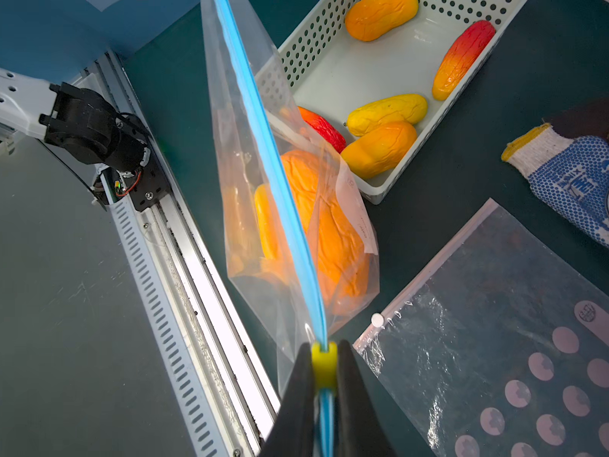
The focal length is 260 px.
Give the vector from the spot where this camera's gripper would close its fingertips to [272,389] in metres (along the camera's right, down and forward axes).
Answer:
(-0.048, 0.157, 0.264)

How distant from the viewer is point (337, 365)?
8.4 centimetres

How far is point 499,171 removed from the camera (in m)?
0.34

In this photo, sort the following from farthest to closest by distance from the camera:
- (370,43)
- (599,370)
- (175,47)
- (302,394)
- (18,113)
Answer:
(175,47)
(370,43)
(18,113)
(599,370)
(302,394)

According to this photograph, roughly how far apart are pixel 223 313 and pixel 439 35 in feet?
1.80

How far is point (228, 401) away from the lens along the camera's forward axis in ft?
1.22

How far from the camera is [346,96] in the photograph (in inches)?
16.71

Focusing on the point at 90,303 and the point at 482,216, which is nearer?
the point at 482,216

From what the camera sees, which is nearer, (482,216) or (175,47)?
(482,216)

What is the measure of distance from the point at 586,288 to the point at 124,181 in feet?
2.27

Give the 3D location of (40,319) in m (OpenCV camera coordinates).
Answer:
(-0.455, 0.146, 0.481)

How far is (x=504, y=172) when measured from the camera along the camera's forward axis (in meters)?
0.34

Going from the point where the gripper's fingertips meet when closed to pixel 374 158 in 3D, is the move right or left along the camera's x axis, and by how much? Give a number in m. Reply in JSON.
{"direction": "right", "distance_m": 0.090}

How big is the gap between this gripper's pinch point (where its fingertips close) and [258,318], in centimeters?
30.8

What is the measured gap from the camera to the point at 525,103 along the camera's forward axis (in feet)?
1.15

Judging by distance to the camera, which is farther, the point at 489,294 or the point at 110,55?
the point at 110,55

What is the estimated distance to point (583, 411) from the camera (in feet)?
0.90

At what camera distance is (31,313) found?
1.604ft

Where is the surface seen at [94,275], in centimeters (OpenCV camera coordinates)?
(-36.5, 7.4, 47.5)

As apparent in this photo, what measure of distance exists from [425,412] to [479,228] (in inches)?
8.89

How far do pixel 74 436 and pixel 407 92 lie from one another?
70.5 centimetres

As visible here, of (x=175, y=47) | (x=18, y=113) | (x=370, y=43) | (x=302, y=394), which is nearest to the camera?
(x=302, y=394)

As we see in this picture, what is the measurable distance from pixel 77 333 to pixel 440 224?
59.9cm

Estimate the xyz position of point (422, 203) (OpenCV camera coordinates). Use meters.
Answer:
(0.172, -0.035, 0.359)

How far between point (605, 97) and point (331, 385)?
52.1cm

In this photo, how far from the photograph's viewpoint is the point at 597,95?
32.7 cm

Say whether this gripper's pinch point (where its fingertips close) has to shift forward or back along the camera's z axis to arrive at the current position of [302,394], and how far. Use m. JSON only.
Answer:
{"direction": "back", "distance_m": 0.024}
